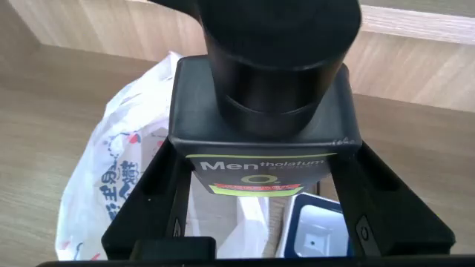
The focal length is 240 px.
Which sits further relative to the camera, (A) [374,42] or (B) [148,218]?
(A) [374,42]

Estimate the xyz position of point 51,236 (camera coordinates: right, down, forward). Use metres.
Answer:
(-0.262, 0.149, 0.342)

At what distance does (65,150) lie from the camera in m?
0.417

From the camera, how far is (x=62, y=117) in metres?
0.455

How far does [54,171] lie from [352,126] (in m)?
0.467

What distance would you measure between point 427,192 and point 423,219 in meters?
0.403

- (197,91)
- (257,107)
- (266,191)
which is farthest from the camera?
(266,191)

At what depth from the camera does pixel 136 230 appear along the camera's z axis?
69mm

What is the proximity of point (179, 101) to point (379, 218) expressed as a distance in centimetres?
7.4

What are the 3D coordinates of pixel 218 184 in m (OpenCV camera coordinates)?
(-0.008, 0.027, 0.124)

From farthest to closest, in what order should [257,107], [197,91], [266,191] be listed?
[266,191]
[197,91]
[257,107]

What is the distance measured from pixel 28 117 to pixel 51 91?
6.7cm

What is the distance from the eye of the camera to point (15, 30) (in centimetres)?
51.1

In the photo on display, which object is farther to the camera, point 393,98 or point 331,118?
point 393,98

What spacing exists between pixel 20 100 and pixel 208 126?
1.914ft

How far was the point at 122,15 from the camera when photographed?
426 mm

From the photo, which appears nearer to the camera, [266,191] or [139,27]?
[266,191]

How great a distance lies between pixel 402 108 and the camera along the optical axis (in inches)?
18.07

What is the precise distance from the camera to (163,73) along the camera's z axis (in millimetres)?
272

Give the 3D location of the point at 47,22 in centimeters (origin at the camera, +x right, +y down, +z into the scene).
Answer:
(-38.6, -22.7, 49.3)

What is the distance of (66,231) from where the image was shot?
0.740 ft

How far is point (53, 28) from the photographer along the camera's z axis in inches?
19.79

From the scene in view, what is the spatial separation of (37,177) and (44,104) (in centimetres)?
16.3
